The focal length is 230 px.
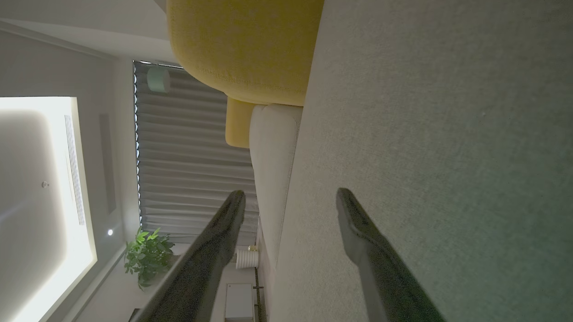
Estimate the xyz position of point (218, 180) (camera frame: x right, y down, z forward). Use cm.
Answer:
(-120.0, 35.3, 396.2)

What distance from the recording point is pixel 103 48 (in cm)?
251.5

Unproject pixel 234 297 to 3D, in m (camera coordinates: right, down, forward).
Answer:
(-0.646, 1.690, 2.655)

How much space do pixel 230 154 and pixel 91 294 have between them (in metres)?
2.692

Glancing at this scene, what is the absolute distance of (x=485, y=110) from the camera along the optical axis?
0.106 m

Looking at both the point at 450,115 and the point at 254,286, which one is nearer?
the point at 450,115

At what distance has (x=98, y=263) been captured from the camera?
324.7 cm

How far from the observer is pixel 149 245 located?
3235 mm

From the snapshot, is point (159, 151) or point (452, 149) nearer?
point (452, 149)

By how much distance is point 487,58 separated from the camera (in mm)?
108

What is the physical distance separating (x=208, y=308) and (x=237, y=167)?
3.992 m

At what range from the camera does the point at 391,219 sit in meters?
0.154

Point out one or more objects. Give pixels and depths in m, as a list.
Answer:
- green plant (147,257): 3.051 m
- pleated curtain (186,155): 3.774 m

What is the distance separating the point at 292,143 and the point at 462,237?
55.8cm

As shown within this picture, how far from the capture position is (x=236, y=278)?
3.403 meters

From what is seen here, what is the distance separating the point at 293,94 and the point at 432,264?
20.24 inches

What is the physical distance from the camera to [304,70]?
1.769 ft

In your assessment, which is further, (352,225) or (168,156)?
(168,156)
